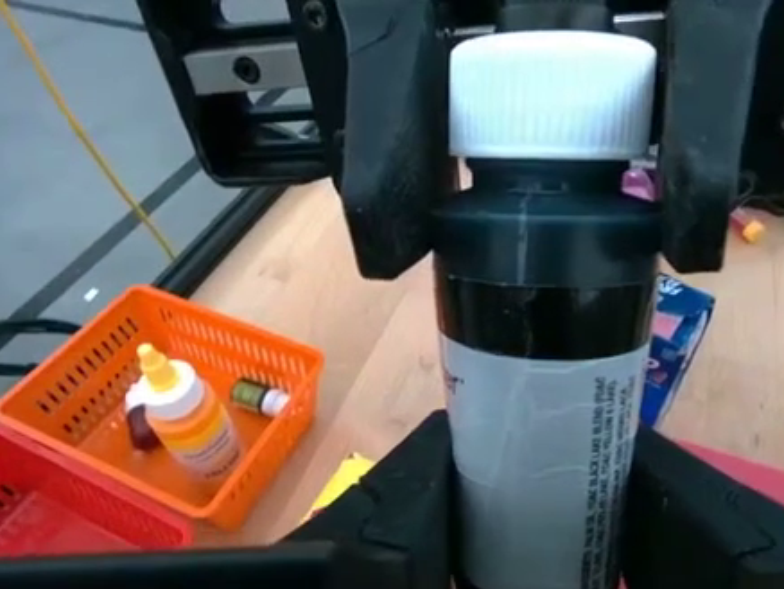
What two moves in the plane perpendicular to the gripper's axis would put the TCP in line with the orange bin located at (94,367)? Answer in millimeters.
left: 250 millimeters / down: 90 millimeters

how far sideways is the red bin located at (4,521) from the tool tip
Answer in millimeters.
left: 279 millimeters

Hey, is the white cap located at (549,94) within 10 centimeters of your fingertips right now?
yes

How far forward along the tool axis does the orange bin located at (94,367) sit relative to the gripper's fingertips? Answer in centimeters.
23.4 centimeters

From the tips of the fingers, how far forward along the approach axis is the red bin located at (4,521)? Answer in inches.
6.8 inches

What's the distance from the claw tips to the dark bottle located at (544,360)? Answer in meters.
0.040 meters

